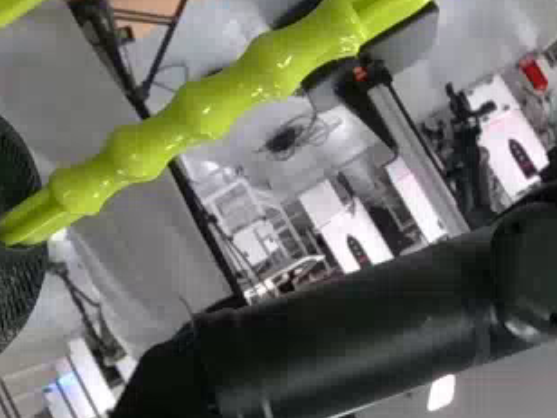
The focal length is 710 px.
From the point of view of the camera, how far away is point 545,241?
0.368 metres

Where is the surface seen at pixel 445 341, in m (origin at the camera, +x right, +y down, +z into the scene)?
(0.088, 0.070, 0.372)

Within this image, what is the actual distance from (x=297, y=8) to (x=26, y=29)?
1.459 meters

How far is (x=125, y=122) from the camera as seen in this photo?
161.3 cm

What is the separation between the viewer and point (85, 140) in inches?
62.17

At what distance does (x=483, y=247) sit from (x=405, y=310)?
0.058 meters

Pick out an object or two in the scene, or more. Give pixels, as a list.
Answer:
- lime handle [236,85]

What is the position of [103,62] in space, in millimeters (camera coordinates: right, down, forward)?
(-395, -332, 1628)

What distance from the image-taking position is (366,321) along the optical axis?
0.369 m

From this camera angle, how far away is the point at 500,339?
37.8cm

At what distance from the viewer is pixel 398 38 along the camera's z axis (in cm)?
272.3

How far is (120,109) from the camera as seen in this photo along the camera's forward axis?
1612mm

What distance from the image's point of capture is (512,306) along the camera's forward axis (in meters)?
0.360
